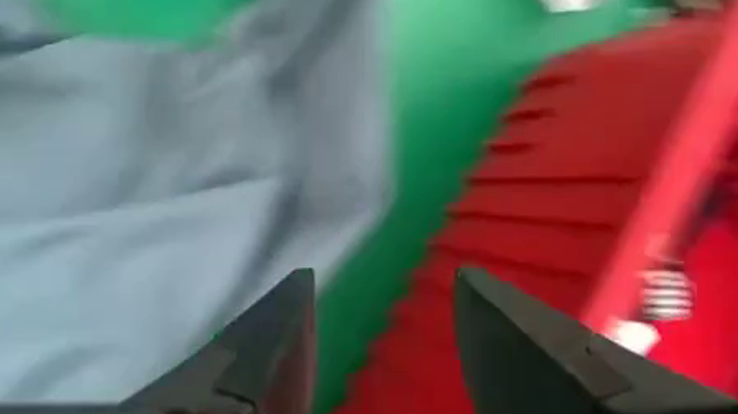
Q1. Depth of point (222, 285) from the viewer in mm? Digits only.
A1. 297

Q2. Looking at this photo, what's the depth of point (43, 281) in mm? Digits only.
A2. 243

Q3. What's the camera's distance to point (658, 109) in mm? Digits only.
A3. 319

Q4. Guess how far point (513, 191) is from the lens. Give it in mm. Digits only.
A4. 393

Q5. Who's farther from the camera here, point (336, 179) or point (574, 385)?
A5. point (336, 179)

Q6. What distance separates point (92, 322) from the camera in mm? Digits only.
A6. 250

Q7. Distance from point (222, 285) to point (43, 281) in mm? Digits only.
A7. 90

